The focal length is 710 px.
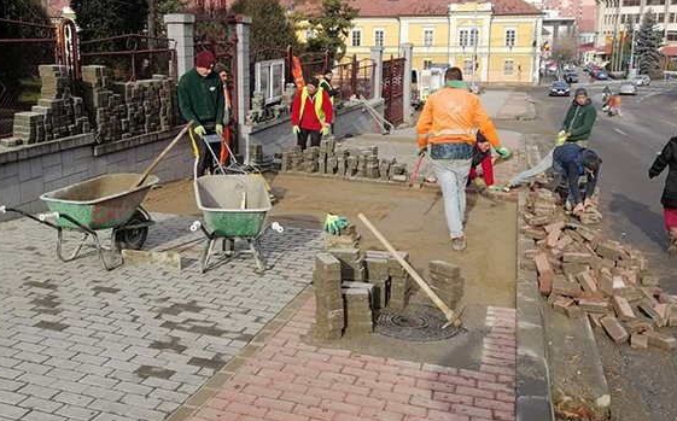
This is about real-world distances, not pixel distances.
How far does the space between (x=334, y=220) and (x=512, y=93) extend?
53.8 meters

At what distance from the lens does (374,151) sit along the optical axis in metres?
12.6

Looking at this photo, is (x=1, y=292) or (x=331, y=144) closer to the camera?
(x=1, y=292)

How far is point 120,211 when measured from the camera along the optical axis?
6855 mm

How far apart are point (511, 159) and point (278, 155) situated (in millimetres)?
5987

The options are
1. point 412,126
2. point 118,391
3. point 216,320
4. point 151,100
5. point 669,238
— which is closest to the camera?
point 118,391

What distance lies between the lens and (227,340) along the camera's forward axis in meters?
5.34

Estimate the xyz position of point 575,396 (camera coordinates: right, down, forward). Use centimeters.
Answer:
(164, 129, 497)

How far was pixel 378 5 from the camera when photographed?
7736 cm

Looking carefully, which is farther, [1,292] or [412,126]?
[412,126]

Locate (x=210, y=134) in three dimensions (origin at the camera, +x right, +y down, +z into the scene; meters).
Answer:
(-1.75, -1.04, 9.61)

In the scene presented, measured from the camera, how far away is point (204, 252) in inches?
271

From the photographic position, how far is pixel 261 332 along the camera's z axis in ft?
18.1

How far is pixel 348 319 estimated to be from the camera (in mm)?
5500

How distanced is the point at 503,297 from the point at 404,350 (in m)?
1.61

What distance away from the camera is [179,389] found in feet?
14.9

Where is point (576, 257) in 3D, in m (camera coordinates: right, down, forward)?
(2.37, 0.47, 7.16)

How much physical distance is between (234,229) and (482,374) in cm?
281

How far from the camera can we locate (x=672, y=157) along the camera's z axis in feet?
28.8

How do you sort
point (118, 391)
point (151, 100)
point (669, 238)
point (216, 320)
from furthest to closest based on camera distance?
point (151, 100)
point (669, 238)
point (216, 320)
point (118, 391)

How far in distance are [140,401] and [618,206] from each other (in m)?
9.70

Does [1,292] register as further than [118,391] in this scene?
Yes

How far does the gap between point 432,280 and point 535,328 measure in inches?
37.8
